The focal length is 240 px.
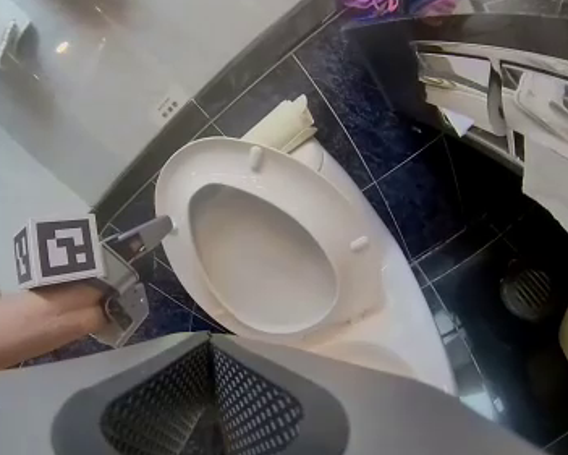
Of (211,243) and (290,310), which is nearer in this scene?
(211,243)

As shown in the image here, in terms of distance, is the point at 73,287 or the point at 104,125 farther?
the point at 104,125

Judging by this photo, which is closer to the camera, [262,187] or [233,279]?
[262,187]

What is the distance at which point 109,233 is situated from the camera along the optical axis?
605 mm

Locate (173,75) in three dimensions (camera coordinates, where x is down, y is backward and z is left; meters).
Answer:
(-0.329, -0.428, 0.218)

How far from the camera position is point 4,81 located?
29.3 cm

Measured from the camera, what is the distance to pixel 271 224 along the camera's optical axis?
0.443 meters

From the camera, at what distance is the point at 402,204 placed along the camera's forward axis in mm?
746

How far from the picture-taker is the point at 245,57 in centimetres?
43.9

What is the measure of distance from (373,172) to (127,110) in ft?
2.108

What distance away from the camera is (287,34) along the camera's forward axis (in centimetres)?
42.7

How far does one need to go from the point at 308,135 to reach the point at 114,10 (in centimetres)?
48.7

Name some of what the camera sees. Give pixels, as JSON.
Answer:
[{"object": "seat ring", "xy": [340, 212]}]

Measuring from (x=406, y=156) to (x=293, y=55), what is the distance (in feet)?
1.295

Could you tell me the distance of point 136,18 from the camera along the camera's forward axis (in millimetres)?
335

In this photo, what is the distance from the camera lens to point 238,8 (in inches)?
14.89

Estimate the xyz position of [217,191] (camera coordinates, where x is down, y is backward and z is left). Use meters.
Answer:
(-0.059, -0.393, 0.109)

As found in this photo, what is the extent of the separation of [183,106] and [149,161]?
170mm
